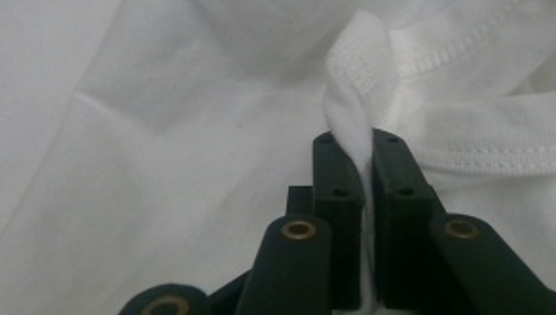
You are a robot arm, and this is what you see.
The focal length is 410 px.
- How far apart, point to point, are the point at <315, 283> and the white T-shirt @ <357, 92>?
A: 11.3 cm B: 1.6 cm C: 3.1 cm D: 5.9 cm
- D
- How far apart, point to point, are the point at <270, 109> and the point at <52, 312>?
A: 4.7 cm B: 7.1 cm C: 10.7 cm D: 3.1 cm
- B
- How far apart, point to point, are the point at <463, 76> and the point at <105, 228>?
A: 5.6 cm B: 3.1 cm C: 10.3 cm D: 1.7 cm
- C
- How far apart, point to point, are the point at <164, 114> and the point at <0, 232>?
A: 2.1 cm B: 4.5 cm C: 6.5 cm D: 3.1 cm
- B
- Which is the more distant of the point at <0, 232> and the point at <270, 109>?
A: the point at <0, 232> B: the point at <270, 109>
- B
- What's the z-distance of the white T-shirt @ <357, 92> from the camera?
A: 10.4 cm B: 19.0 cm
- A
- Which of the point at <315, 283> or the point at <105, 228> is the shorter distance from the camera?
A: the point at <105, 228> B: the point at <315, 283>
- B
- Depth of the point at <463, 76> from the viewer?
A: 24.6 cm B: 11.5 cm C: 16.9 cm
- B
